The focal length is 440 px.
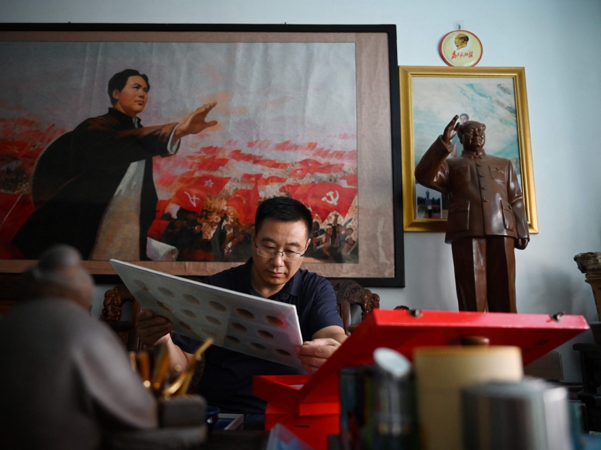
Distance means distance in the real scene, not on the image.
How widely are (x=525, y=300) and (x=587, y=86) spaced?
1.14 meters

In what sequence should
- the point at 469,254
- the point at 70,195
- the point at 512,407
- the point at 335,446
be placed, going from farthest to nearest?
the point at 70,195, the point at 469,254, the point at 335,446, the point at 512,407

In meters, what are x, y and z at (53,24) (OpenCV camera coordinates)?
(-1.28, -1.04, 2.25)

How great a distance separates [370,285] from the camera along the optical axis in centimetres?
198

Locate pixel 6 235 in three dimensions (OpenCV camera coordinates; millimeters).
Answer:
(-1369, 47, 2028)

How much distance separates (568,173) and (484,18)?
899 mm

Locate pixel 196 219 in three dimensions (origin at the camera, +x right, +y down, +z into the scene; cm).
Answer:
(-49, -3, 203)

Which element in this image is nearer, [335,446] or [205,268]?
[335,446]

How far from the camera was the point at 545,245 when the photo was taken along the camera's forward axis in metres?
2.06

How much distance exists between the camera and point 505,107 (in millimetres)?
2162

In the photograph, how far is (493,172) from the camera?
1.83 metres

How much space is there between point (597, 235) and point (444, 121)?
893 millimetres

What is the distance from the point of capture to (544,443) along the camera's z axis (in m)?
0.32

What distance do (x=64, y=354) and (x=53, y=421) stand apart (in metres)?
0.05

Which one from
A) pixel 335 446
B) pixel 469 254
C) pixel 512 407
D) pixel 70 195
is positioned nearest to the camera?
pixel 512 407

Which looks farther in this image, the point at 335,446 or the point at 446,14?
the point at 446,14

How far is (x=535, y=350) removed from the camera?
63 cm

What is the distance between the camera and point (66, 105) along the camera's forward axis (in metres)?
2.17

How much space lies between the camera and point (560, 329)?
0.52 meters

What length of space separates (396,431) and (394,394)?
0.10 feet

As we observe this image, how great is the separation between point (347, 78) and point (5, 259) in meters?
1.83

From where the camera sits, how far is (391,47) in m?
2.20
